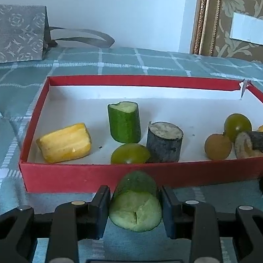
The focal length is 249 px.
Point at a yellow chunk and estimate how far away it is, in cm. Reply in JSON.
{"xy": [64, 142], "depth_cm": 22.0}
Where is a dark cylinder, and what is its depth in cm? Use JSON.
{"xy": [164, 141], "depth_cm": 22.1}
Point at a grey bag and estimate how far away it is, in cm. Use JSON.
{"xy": [1, 33], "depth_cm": 43.3}
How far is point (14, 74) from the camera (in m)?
0.41
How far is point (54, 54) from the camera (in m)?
0.53
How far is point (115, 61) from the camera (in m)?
0.52
